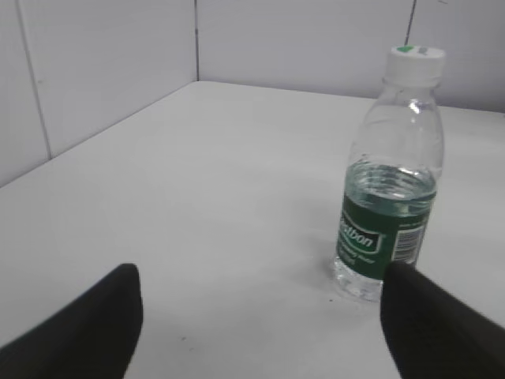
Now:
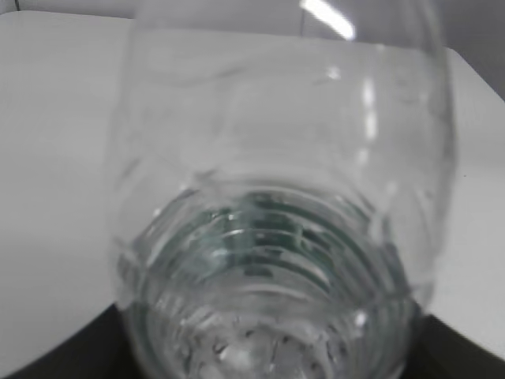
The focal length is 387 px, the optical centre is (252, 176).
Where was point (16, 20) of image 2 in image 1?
[201, 87]
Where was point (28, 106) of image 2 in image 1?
[228, 140]
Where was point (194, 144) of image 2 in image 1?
[328, 166]
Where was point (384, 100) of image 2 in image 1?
[458, 152]
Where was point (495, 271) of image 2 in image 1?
out of view
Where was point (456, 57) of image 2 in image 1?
out of view
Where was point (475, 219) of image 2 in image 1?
out of view
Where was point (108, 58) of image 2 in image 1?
[265, 115]
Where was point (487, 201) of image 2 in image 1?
out of view
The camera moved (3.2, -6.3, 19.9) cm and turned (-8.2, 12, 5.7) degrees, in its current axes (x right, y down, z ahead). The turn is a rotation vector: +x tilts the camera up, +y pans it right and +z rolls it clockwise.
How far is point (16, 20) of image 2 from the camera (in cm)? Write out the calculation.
Same point in image 1: (201, 87)
Lens distortion: small
With the camera's turn undone = (201, 87) rotated by (8.2, -12, -5.7) degrees = (98, 30)
Shift in x = 98 - 16 = 82 px
Pixels from centre = 98 - 252 = -154 px
Depth = (focal length * move right - pixels from centre * move ahead) / shift = (387 * 3.2 - (-154) * 19.9) / 82 = (1238.4 - (-3064.6)) / 82 = 4303 / 82 = 52.5 cm
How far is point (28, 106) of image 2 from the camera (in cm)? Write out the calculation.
Same point in image 1: (228, 140)
Lens distortion: small
With the camera's turn undone = (228, 140) rotated by (8.2, -12, -5.7) degrees = (136, 87)
Shift in x = 136 - 28 = 108 px
Pixels from centre = 136 - 252 = -116 px
Depth = (focal length * move right - pixels from centre * move ahead) / shift = (387 * 3.2 - (-116) * 19.9) / 108 = (1238.4 - (-2308.4)) / 108 = 3546.8 / 108 = 32.8 cm
